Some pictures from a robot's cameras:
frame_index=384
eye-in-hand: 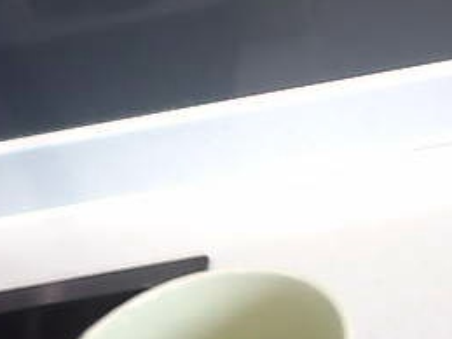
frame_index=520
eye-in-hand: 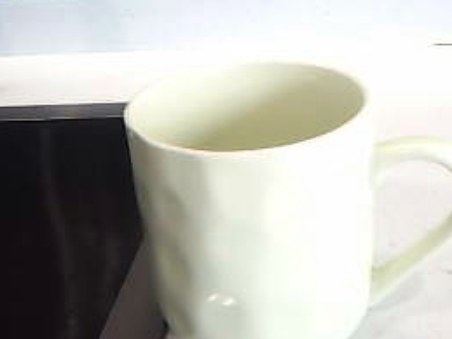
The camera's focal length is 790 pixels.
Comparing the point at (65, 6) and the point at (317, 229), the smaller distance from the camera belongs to the point at (317, 229).
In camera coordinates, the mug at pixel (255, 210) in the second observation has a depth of 10 inches.
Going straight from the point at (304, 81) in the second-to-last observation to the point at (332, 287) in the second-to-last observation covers 7 inches.
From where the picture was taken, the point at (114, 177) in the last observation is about 21 inches away.
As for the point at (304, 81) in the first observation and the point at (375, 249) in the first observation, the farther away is the point at (304, 81) in the first observation.
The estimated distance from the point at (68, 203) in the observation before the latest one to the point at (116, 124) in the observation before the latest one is 3 inches.
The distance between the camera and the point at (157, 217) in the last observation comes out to 11 inches.
